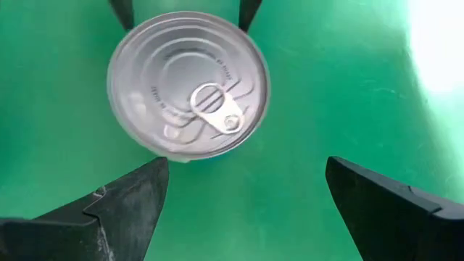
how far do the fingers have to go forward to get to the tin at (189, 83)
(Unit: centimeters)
Roughly 3.6 cm

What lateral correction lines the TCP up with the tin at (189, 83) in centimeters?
Left: 3.4 cm

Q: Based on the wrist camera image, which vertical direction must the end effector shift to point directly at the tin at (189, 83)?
Up

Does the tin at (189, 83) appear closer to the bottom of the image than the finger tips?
No

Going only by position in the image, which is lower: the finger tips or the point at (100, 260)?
The point at (100, 260)

